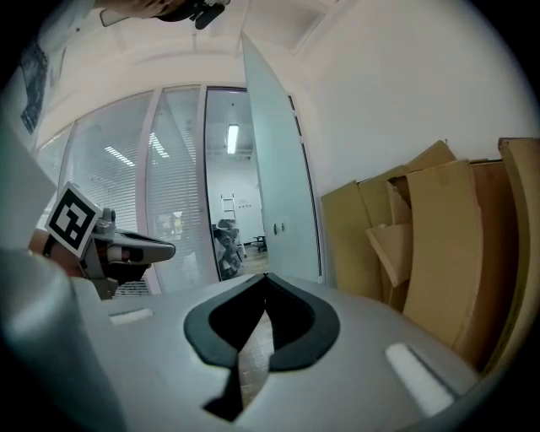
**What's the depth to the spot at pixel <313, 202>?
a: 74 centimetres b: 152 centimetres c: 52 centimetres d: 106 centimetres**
d

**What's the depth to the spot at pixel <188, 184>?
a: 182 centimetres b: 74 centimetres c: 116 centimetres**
b

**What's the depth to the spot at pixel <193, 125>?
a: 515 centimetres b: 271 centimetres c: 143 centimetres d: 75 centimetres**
d

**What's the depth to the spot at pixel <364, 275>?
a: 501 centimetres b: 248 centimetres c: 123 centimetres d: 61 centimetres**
d

